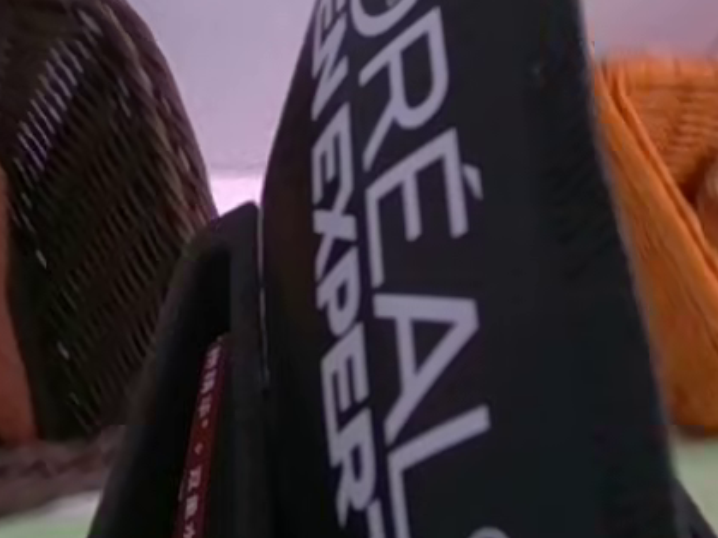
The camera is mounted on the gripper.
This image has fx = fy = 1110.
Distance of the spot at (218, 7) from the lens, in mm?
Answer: approx. 428 mm
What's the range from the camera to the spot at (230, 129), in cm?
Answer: approx. 48.8 cm
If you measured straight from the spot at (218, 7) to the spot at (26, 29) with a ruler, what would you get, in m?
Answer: approx. 0.078 m
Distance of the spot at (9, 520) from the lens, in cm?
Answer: approx. 35.3 cm
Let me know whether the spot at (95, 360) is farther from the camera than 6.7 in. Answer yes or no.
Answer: yes
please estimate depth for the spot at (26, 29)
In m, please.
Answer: approx. 0.386 m
